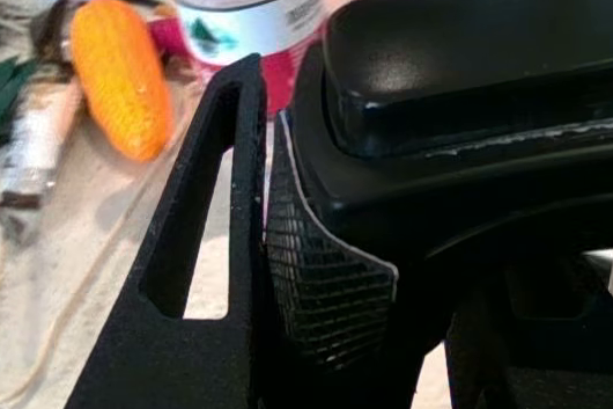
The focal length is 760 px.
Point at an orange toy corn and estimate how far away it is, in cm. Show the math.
Location: (115, 57)
Endpoints: (84, 93), (159, 66)
Span in the image = √((159 - 84)² + (93 - 66)²) = 80 px
True span ≈ 4.6 cm
Depth = focal length × true span / span in the image = 760 × 4.6 / 80 = 43.7 cm
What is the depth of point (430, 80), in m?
0.078
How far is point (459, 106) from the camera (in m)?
0.078
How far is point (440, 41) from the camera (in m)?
0.081
